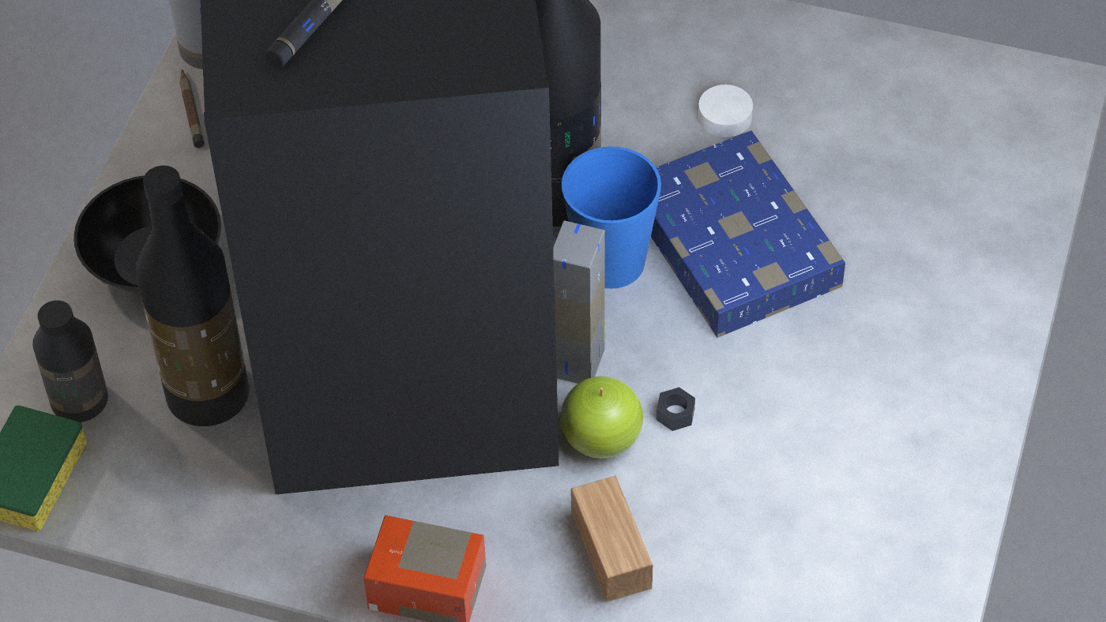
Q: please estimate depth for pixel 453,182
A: 6.4 ft.
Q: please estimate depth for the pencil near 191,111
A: 8.3 ft.
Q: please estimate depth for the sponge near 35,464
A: 7.4 ft.
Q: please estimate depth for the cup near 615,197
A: 7.8 ft.
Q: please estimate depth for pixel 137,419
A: 7.6 ft.
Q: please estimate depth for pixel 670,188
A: 7.9 ft.
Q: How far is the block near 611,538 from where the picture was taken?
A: 7.2 ft.
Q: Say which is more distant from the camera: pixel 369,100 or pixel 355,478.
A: Pixel 355,478.
